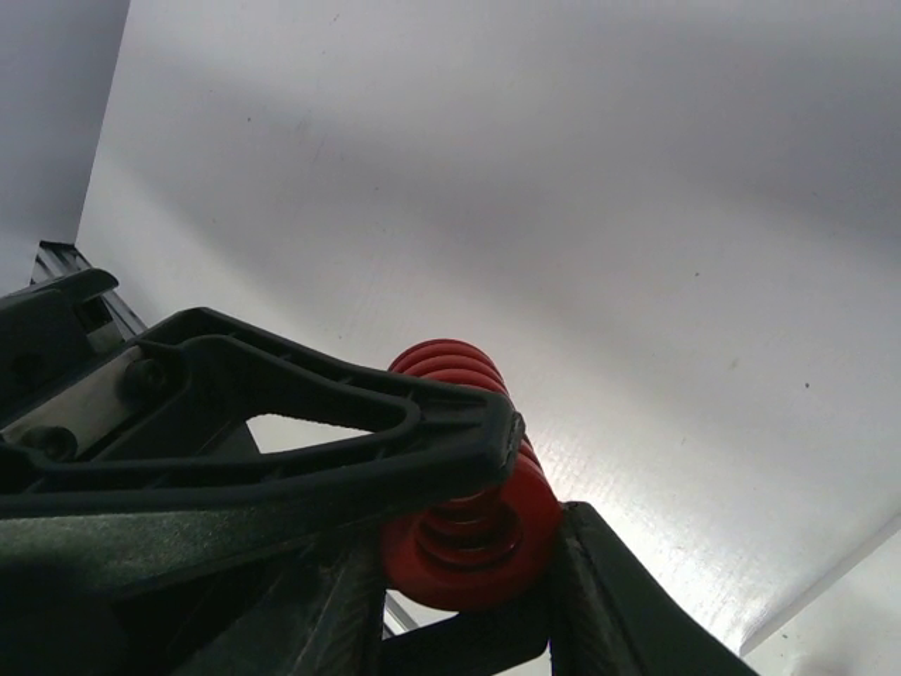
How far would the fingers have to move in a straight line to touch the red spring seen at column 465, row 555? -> 0.5 in.
